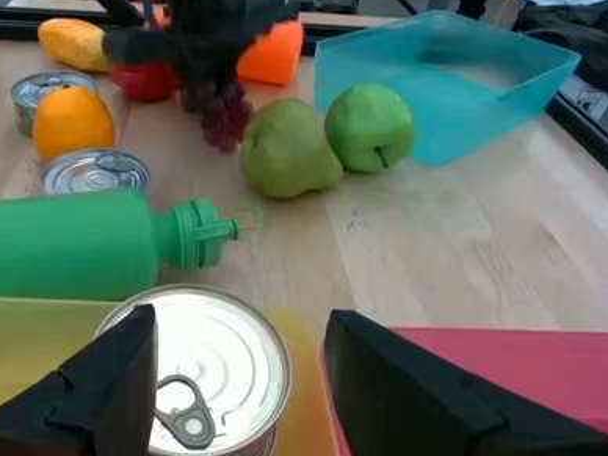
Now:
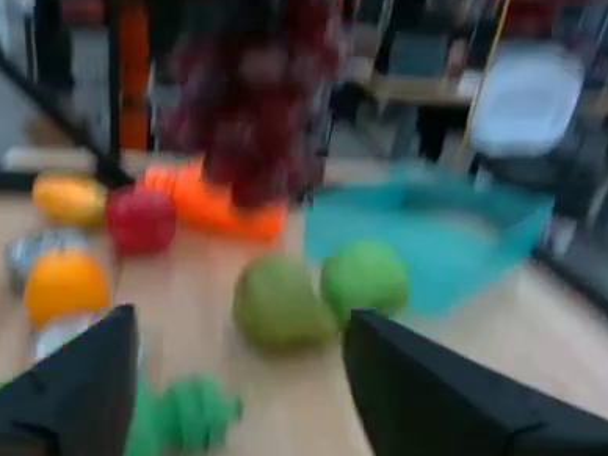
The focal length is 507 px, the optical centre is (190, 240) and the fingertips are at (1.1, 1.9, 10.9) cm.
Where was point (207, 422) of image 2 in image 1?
[203, 235]
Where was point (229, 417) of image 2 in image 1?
[225, 234]
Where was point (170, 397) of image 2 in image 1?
[170, 212]
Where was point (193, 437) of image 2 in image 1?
[190, 251]
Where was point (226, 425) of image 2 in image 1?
[222, 244]
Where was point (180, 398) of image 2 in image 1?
[179, 211]
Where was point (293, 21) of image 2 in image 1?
out of view
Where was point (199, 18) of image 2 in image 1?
out of view
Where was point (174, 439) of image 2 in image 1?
[172, 254]
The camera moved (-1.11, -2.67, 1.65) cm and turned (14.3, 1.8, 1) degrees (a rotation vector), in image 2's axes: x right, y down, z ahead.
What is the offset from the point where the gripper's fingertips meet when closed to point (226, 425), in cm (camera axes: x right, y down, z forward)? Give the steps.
In image 1: (222, 244)
Lens distortion: small
With the camera's turn undone = (222, 244) rotated by (-14.3, -1.8, -1) degrees = (208, 373)
Disparity in y = 373 − 425 = -52 px
Pixels from centre = 373 − 240 = 133 px
Depth = (focal length × move down − pixels from centre × move ahead) ÷ disparity = (507 × (-2.67) − 133 × 1.65) ÷ (-52) = (-1353.69 − 219.45) ÷ (-52) = -1573.14 ÷ (-52) = 30.3 cm
Right of the camera = (x − centre x) × depth ÷ focal length = (226 − 190) × 30.3 ÷ 507 = 2.2 cm
Down from the camera = (y − centre y) × depth ÷ focal length = (425 − 240) × 30.3 ÷ 507 = 11.1 cm
From the fingertips = (right, down, depth) − fingertips = (2.2, 11.1, 30.3) − (1.1, 1.9, 10.9) = (1.1, 9.2, 19.4) cm
If I closed now, would that point be between the fingertips? no
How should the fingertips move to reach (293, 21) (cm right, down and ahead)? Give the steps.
In image 1: out of view, so can't triangulate
Depth ≈ 17.6 cm
Right of the camera = (x − centre x) × depth ÷ focal length = (293 − 190) × 17.6 ÷ 507 = 3.6 cm
Down from the camera = (y − centre y) × depth ÷ focal length = (21 − 240) × 17.6 ÷ 507 = -7.6 cm
From the fingertips = (right, down, depth) − fingertips = (3.6, -7.6, 17.6) − (1.1, 1.9, 10.9) = (2.5, -9.5, 6.7) cm
If I closed now, would that point be between the fingertips? no
